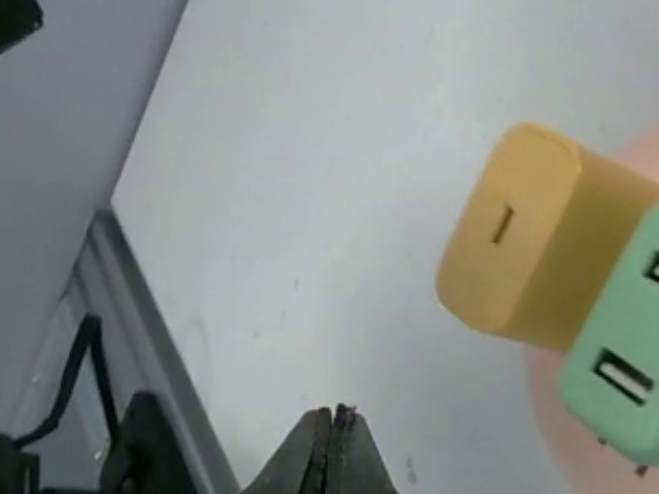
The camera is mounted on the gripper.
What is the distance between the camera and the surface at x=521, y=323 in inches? 6.6
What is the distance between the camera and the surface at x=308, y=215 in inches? 15.1
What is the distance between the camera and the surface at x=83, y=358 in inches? 22.6
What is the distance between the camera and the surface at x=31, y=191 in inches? 23.8
